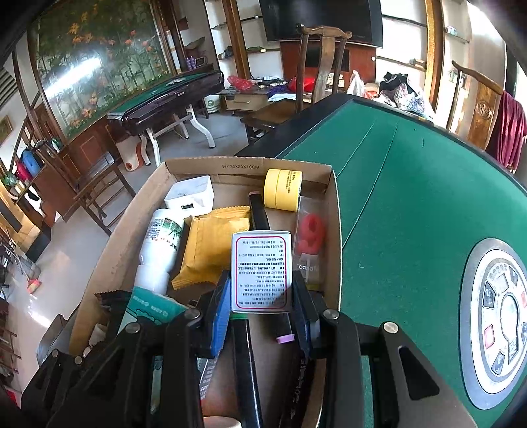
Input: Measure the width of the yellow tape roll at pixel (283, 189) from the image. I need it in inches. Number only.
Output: 1.3
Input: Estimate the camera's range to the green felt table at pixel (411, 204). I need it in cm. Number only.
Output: 19.9
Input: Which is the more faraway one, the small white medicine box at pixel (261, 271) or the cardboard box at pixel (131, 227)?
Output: cardboard box
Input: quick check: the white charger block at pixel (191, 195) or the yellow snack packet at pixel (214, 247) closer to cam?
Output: yellow snack packet
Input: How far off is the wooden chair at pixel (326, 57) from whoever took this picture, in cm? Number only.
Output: 64.0
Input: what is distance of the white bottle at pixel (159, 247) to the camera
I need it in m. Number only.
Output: 0.154
